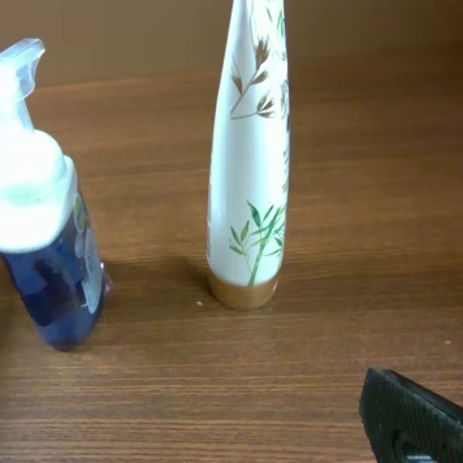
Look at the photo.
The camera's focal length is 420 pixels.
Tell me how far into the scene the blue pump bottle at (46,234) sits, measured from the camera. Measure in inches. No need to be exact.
8 inches
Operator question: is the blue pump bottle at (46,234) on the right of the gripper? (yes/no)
no
